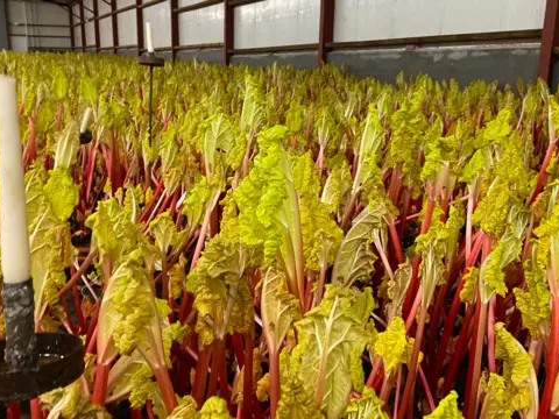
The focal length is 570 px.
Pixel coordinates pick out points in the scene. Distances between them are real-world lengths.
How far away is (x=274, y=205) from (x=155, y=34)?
1398 centimetres

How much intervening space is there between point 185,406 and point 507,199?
0.60 meters

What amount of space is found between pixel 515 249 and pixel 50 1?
964 inches

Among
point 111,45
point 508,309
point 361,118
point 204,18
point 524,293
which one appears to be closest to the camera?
point 524,293

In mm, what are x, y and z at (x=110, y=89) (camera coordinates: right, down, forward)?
(-983, -699, 3281)

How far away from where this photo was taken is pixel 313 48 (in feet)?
24.3

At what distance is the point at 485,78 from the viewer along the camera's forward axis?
5082mm

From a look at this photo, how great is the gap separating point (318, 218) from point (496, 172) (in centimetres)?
47

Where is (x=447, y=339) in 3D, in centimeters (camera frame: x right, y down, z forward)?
(28, 22, 96)

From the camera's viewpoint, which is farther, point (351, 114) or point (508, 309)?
point (351, 114)

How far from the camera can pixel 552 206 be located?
1014 millimetres

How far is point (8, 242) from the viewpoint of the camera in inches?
16.5

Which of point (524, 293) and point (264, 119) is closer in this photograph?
point (524, 293)

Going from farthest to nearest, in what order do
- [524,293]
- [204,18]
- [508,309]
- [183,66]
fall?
[204,18] > [183,66] > [508,309] > [524,293]

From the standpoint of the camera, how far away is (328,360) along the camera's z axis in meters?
0.57

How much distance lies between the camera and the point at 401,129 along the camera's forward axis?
50.8 inches

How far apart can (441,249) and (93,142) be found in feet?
5.03

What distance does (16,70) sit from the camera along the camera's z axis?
4.83m

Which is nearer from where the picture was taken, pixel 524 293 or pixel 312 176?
pixel 524 293

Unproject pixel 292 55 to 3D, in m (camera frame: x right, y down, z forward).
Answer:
(0.19, -2.18, 8.02)

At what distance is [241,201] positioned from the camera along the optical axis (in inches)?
27.7

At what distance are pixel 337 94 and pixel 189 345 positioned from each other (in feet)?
8.41

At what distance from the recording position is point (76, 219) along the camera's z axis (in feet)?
6.48
